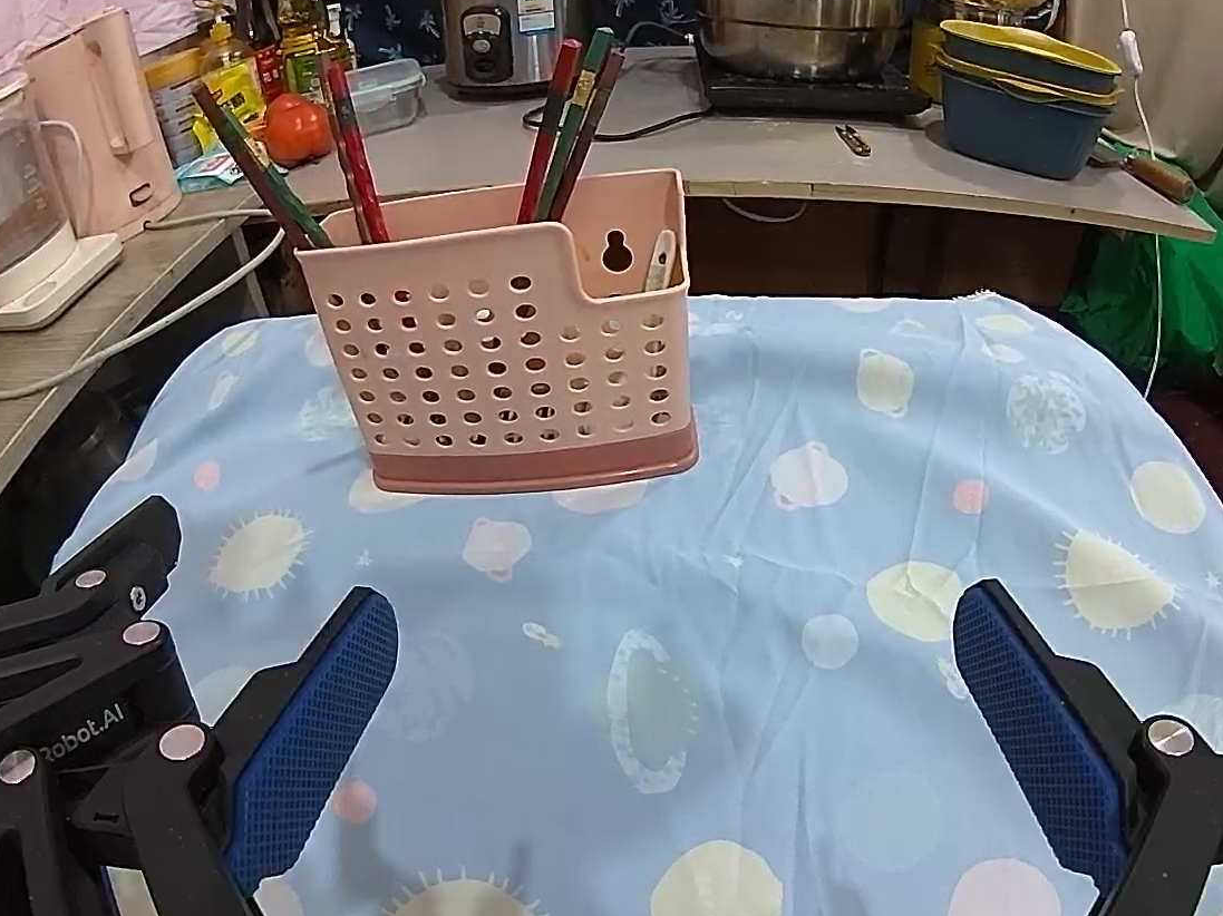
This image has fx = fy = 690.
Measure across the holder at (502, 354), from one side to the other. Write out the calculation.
True span ≈ 16.0 cm
Edge pixels: (486, 188), (522, 490)
Apparent span = √((522 - 486)² + (490 - 188)²) = 304 px
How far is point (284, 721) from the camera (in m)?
0.07
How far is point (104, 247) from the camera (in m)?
0.47
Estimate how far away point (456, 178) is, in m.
0.65
